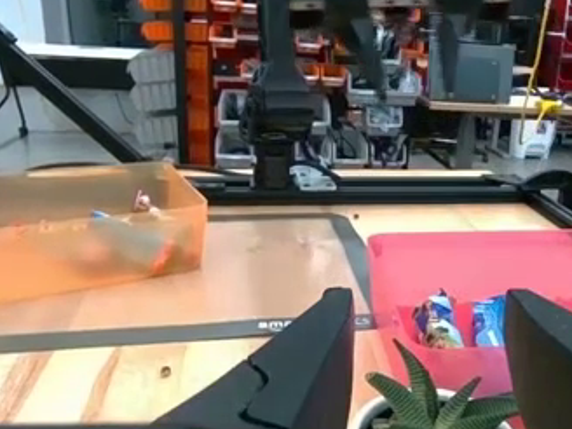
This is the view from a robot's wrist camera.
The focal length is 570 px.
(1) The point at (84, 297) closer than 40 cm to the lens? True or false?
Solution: false
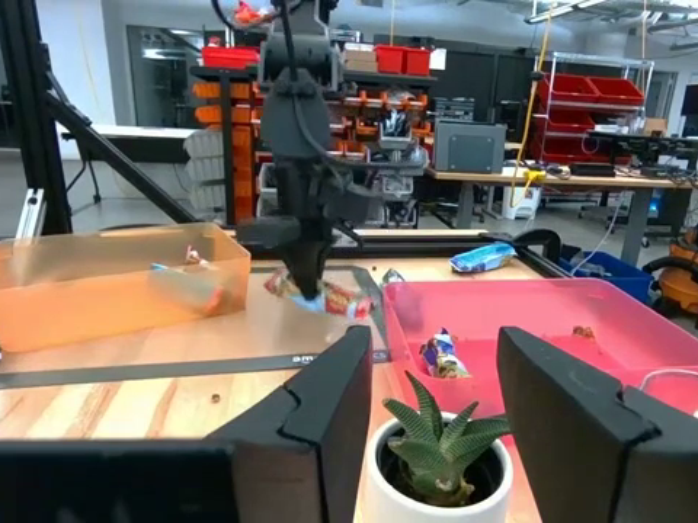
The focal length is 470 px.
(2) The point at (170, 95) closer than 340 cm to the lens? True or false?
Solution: false
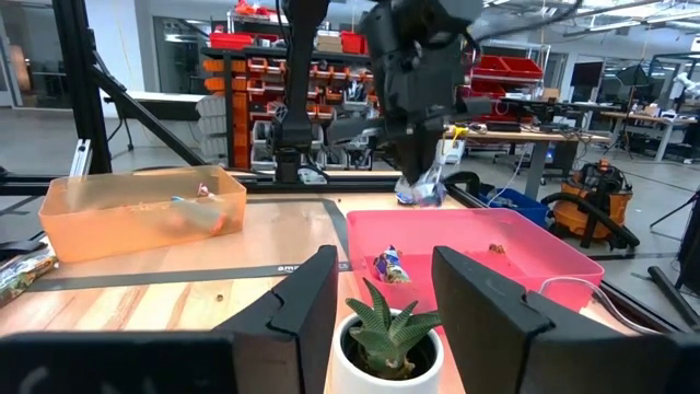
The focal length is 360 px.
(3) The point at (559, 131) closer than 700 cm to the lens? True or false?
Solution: true
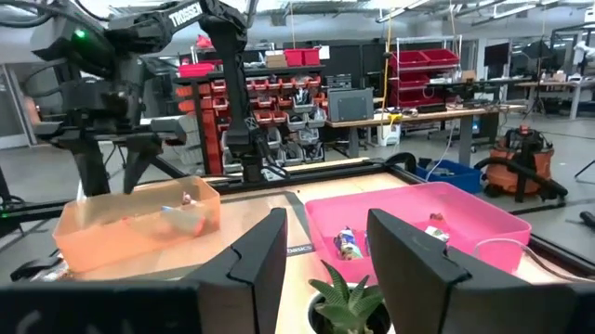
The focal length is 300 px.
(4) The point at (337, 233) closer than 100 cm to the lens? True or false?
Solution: true
